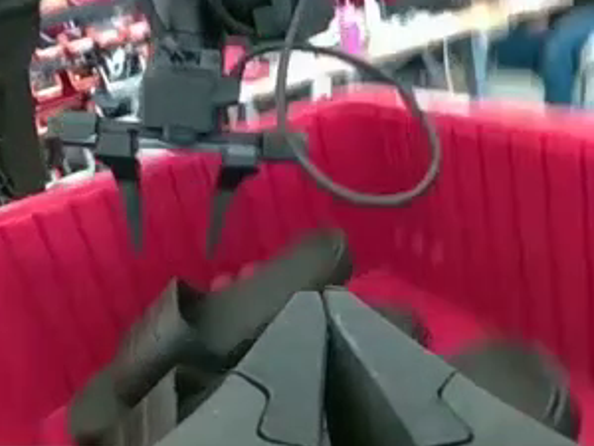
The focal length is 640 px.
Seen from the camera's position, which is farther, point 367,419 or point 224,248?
point 224,248

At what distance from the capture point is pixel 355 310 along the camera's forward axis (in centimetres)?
9.5

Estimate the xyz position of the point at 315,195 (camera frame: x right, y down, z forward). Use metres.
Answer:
(0.017, -0.028, 0.644)

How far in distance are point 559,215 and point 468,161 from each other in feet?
0.290

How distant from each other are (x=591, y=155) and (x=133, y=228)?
0.321 metres

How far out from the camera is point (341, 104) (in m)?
0.627

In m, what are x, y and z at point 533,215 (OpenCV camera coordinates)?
(0.163, -0.006, 0.454)

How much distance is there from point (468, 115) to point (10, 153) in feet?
1.509

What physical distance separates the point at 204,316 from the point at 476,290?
230mm

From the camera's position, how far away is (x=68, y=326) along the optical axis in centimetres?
57.5

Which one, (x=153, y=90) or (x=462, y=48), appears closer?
(x=153, y=90)

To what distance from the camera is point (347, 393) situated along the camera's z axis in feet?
0.277

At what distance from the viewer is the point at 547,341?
0.488 meters

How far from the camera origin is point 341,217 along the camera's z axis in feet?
2.170

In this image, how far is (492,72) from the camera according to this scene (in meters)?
3.400

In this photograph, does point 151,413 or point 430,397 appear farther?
point 151,413

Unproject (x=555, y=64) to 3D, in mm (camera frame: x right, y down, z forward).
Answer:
(1171, -724, 2966)

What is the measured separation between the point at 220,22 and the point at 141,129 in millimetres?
94

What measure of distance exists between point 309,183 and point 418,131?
0.439 feet

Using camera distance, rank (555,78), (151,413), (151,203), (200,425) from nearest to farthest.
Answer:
(200,425) → (151,413) → (151,203) → (555,78)

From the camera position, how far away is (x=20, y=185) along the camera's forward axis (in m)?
0.676

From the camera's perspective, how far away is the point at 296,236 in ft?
2.126

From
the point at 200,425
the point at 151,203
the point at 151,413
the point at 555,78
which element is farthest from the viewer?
the point at 555,78
